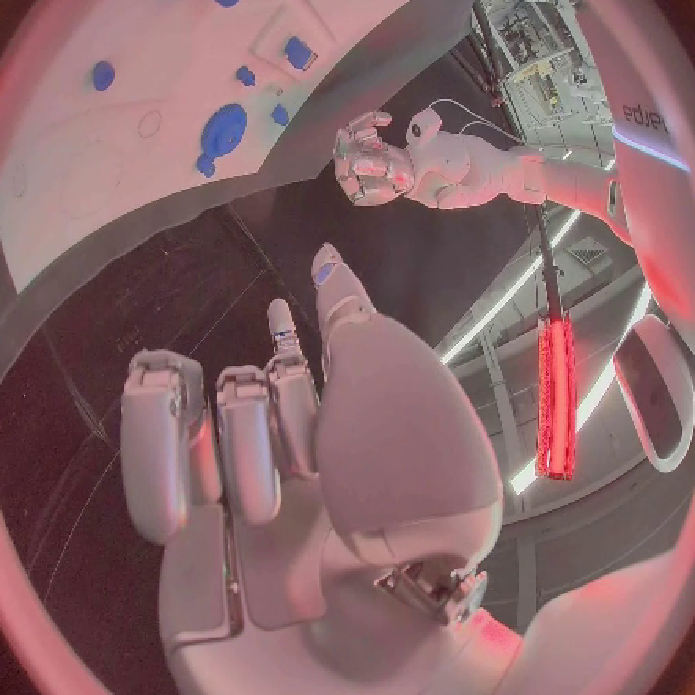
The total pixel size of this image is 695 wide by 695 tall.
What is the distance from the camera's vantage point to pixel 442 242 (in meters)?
1.144

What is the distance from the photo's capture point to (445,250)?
1166 mm

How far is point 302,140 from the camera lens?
38.2 centimetres

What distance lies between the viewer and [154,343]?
1.756ft

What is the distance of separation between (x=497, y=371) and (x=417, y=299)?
1.869 m

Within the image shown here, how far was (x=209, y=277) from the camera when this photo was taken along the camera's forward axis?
2.475 ft

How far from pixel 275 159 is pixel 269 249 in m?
0.708

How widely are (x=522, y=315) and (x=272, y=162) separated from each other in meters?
3.836

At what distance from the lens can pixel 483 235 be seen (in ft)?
3.724

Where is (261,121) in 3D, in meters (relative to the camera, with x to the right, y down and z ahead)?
(-0.123, -0.263, 0.226)

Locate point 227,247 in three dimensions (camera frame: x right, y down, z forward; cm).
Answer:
(-56.0, -37.3, 85.5)

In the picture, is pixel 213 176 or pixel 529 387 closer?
pixel 213 176

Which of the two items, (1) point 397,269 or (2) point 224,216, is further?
(1) point 397,269

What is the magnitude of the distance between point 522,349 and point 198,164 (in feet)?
11.632

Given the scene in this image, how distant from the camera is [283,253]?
1.039m

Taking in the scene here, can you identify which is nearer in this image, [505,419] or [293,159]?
[293,159]

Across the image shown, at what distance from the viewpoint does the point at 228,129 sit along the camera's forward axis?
6.67 inches
